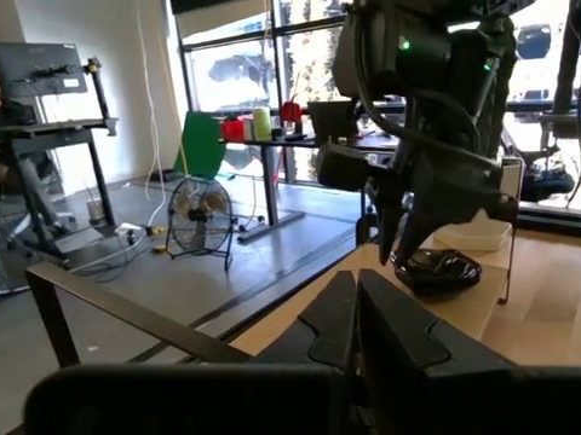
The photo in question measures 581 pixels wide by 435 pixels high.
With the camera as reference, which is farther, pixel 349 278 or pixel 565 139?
pixel 565 139

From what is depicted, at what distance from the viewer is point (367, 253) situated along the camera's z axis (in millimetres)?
557

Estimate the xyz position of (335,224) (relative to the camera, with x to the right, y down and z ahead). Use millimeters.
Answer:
(389, 57, 3309)

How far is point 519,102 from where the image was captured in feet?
9.032

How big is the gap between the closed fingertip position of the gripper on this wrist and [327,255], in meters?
2.647

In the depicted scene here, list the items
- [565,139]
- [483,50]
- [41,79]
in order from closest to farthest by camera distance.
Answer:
1. [483,50]
2. [565,139]
3. [41,79]

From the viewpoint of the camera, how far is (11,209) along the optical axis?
3485mm

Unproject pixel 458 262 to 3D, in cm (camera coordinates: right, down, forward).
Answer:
(18.6, 5.0, 42.0)

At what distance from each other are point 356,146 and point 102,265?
1.997 metres

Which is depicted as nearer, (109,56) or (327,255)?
(327,255)

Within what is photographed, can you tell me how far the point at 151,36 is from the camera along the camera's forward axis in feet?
14.905

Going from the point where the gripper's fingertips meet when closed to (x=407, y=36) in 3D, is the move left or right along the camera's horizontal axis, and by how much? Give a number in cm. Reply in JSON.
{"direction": "right", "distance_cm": 7.0}

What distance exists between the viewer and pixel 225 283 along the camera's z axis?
2.460 m

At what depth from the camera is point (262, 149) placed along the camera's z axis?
3.177 meters

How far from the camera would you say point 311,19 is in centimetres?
364.4

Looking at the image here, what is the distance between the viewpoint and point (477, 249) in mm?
615

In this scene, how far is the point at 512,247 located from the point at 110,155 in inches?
186.39

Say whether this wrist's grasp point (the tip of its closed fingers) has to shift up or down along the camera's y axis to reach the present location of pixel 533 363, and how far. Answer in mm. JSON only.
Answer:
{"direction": "down", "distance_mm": 131}

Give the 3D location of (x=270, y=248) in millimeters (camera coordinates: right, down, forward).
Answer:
(-143, 231, 2942)

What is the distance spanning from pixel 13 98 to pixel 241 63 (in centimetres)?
204.8

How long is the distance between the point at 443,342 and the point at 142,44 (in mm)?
5204

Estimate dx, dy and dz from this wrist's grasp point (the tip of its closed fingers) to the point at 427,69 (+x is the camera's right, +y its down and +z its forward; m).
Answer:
(0.091, -0.138, 0.196)

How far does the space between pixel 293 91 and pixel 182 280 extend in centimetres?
230.4

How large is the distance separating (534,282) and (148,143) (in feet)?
15.931

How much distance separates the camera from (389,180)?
0.367m

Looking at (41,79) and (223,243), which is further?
(41,79)

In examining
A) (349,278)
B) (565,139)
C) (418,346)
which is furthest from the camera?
(565,139)
